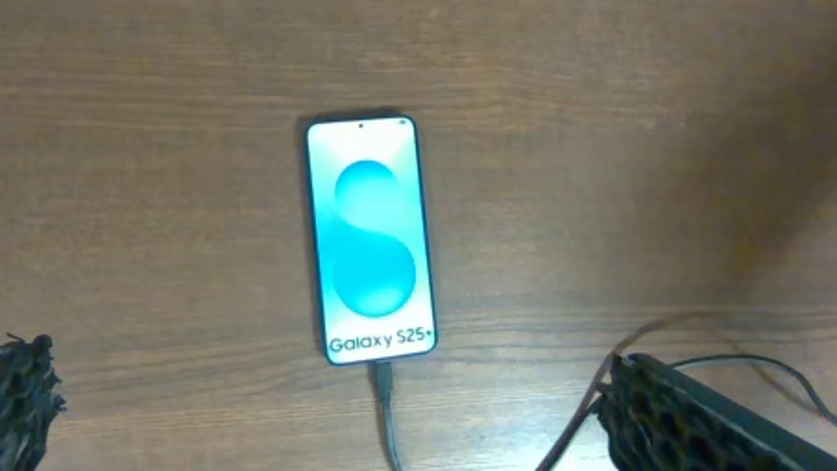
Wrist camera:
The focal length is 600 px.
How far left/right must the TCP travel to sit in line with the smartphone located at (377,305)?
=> Approximately 1.0 in to the right.
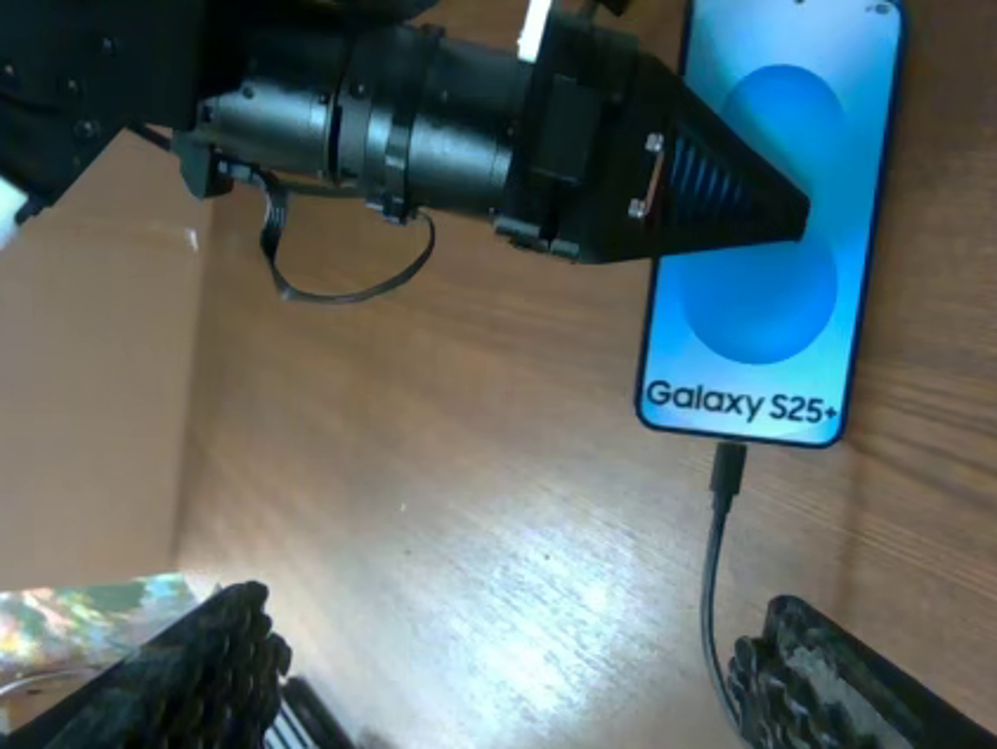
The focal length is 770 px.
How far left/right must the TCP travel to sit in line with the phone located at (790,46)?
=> Approximately 3.7 in to the right.
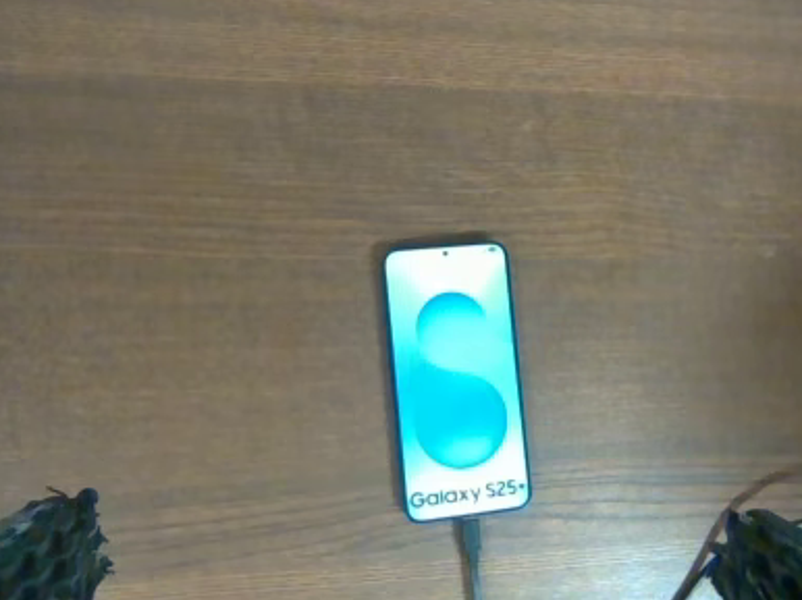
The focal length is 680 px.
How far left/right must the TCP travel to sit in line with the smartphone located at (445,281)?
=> Approximately 0.6 in to the right.
